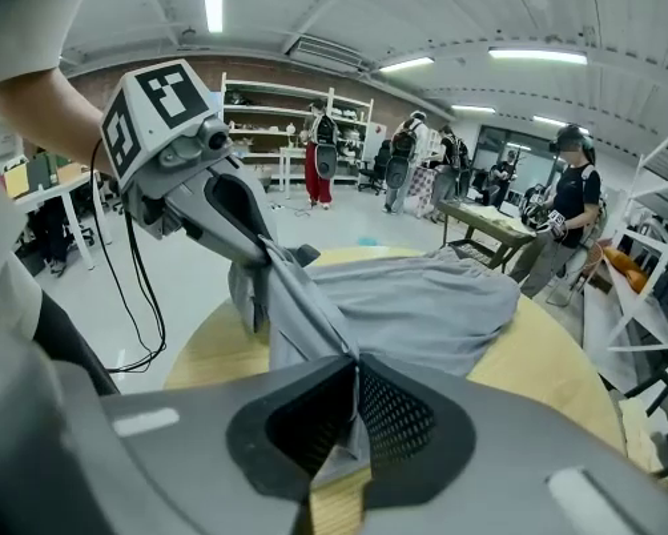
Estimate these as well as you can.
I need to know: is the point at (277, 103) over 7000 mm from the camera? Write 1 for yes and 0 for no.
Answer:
0
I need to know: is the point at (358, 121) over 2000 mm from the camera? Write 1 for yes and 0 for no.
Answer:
1
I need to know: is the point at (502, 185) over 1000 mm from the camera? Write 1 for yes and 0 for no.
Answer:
1
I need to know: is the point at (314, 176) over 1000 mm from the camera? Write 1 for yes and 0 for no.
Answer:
1
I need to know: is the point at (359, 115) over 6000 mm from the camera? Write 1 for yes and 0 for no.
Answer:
0
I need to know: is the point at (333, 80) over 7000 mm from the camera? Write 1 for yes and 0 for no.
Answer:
0
